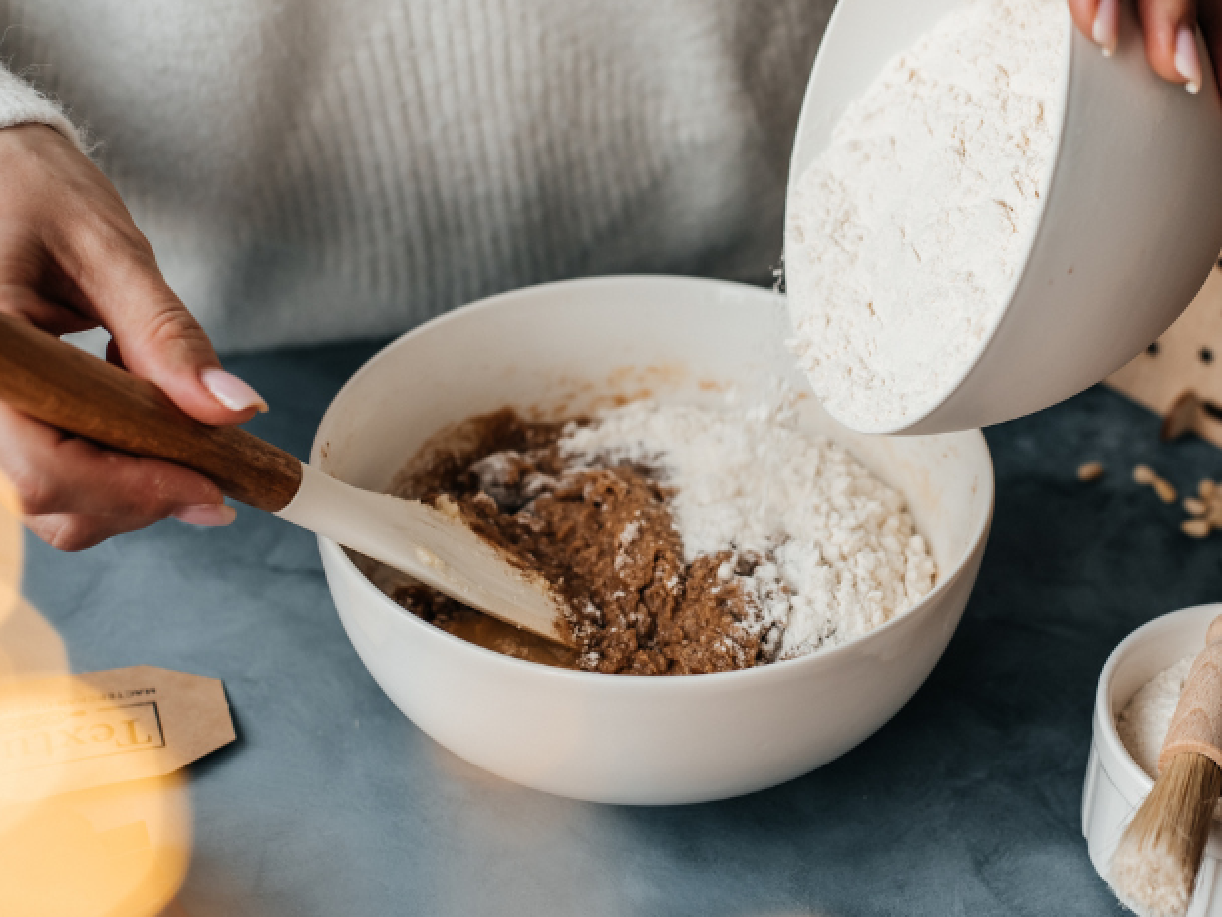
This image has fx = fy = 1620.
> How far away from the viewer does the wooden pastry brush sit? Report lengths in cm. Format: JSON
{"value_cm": 46.0}
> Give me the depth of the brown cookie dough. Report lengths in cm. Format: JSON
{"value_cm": 56.9}
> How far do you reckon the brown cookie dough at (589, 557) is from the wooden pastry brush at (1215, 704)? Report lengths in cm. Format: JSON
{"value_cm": 22.0}
